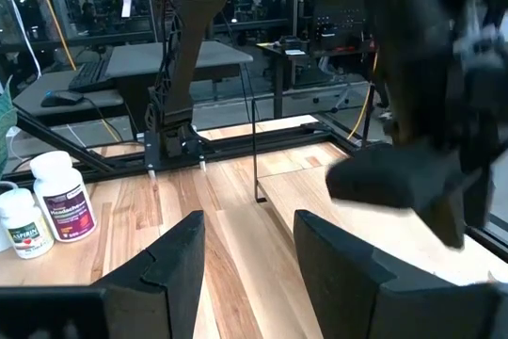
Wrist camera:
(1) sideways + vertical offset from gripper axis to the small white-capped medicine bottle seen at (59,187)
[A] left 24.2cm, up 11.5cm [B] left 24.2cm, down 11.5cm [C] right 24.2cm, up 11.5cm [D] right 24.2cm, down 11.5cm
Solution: B
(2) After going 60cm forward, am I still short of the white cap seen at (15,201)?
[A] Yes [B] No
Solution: B
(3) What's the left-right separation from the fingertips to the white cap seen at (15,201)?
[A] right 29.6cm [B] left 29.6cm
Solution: B
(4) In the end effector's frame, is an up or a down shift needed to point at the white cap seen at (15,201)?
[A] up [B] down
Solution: B
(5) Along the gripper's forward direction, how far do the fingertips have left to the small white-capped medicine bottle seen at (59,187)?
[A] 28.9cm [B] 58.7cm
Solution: A
